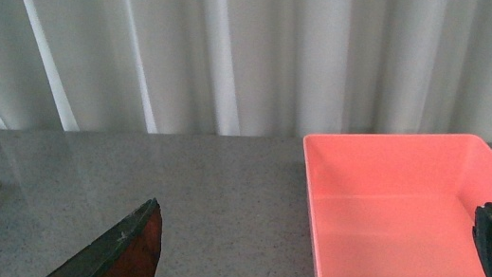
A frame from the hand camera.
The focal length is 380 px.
TCP correction for the empty bin seen at (413, 238):
right: 16.2 centimeters, down: 29.6 centimeters
the empty bin seen at (413, 238) offset from the jaw tips along pointing direction:
27.3 centimeters
